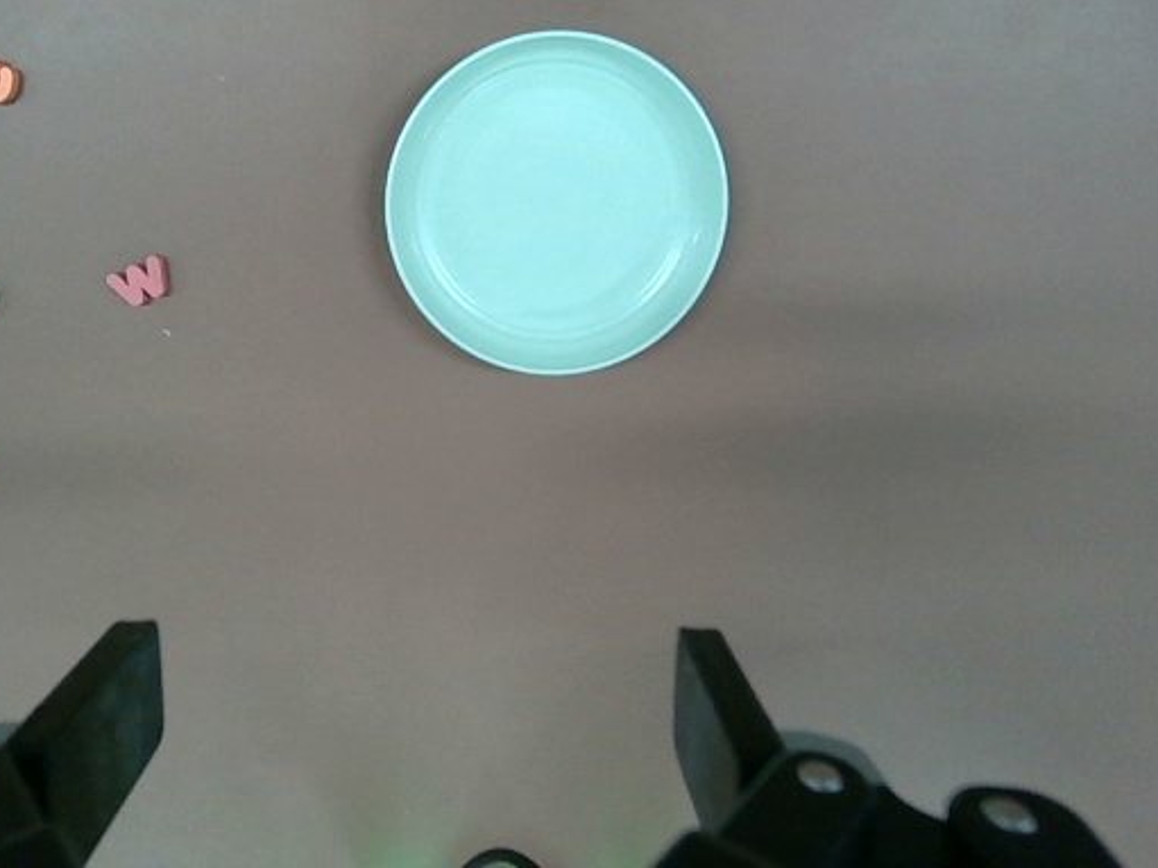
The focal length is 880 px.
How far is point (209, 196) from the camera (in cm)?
52.8
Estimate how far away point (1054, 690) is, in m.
0.605
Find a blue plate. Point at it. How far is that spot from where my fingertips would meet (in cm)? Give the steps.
Where the fingertips would meet: pixel (426, 646), depth ≈ 16.4 cm
Blue plate: pixel (556, 177), depth ≈ 52.3 cm
Forward = object depth - fingertip depth = 52.3 - 16.4 = 35.9 cm
Right of the fingertips ≈ 5.4 cm
Down from the fingertips ≈ -14.9 cm
Straight-line distance = √(forward² + right² + down²) = √(35.9² + 5.4² + (-14.9)²) = 39.2 cm
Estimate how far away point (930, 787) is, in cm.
62.3
